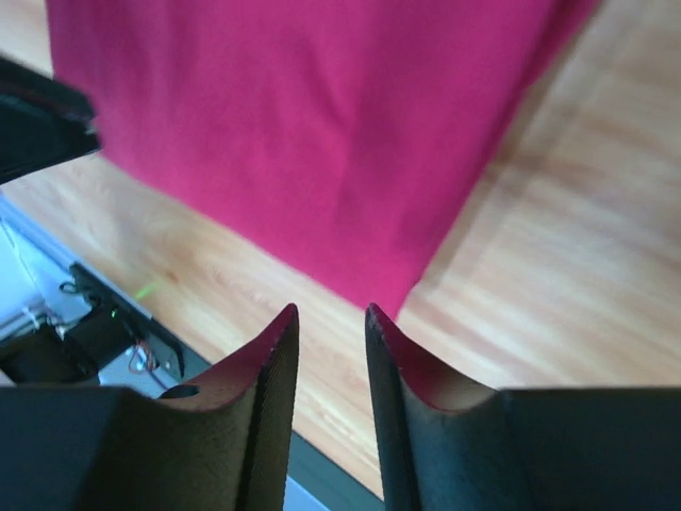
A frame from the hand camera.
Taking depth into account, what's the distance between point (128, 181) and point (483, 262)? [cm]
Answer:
28.3
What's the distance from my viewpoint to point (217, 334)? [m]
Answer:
0.401
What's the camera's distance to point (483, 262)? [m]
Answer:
0.182
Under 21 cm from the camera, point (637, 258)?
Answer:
Yes
